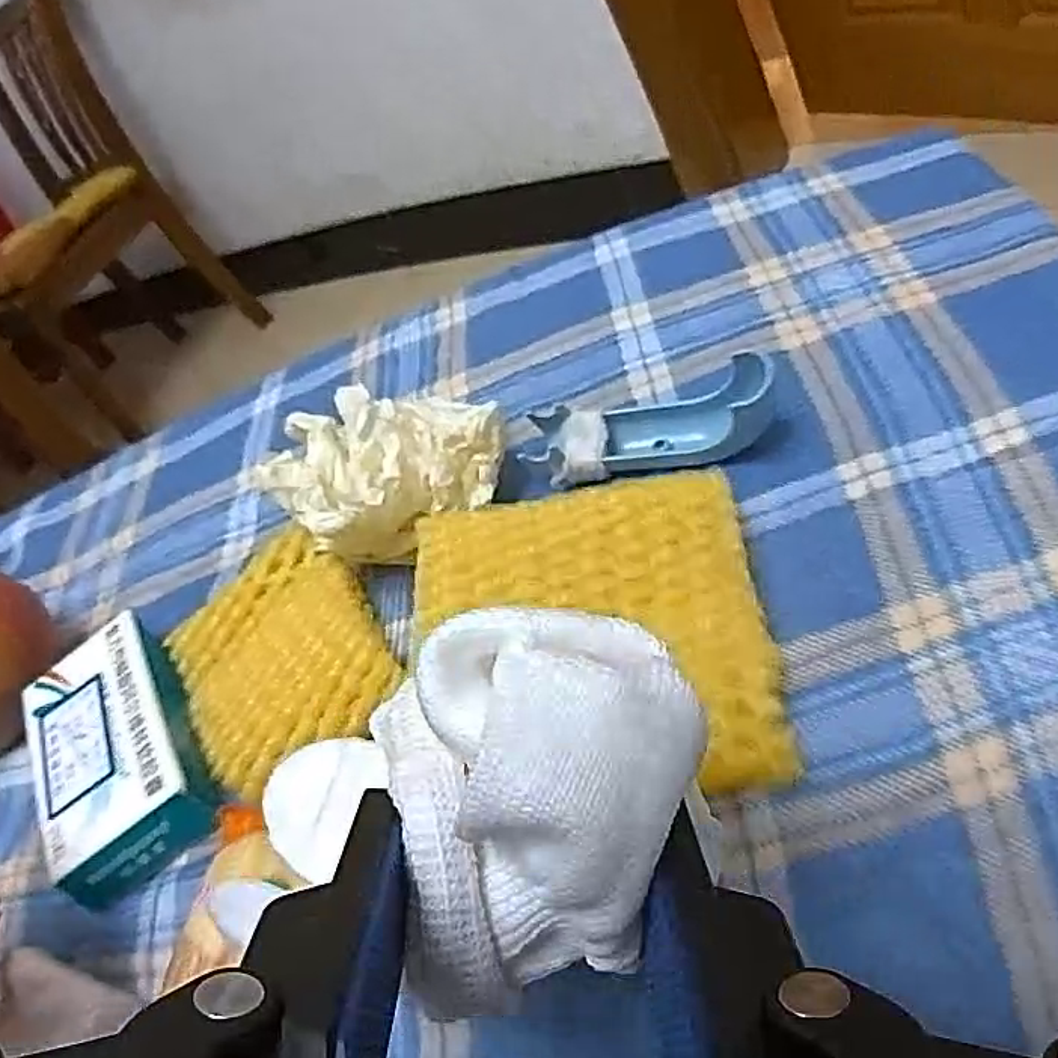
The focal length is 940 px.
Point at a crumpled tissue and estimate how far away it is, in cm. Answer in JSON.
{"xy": [386, 464], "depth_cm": 24.9}
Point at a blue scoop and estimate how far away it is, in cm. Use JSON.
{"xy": [669, 437], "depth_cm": 24.9}
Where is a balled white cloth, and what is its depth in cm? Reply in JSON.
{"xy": [535, 722], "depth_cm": 10.5}
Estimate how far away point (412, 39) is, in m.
1.305
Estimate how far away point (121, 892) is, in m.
0.230
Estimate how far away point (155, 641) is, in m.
0.281
